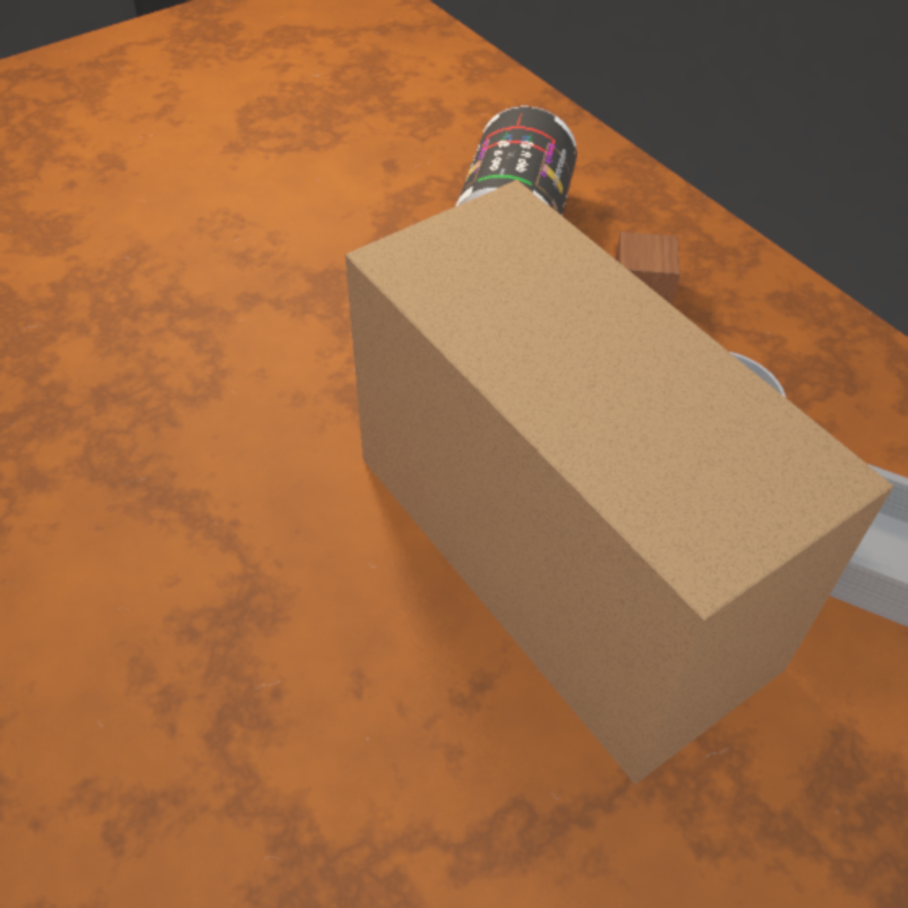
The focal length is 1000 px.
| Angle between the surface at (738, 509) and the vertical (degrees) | 90 |
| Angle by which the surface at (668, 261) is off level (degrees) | 0 |
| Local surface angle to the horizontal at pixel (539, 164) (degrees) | 27 |
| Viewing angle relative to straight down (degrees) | 39 |
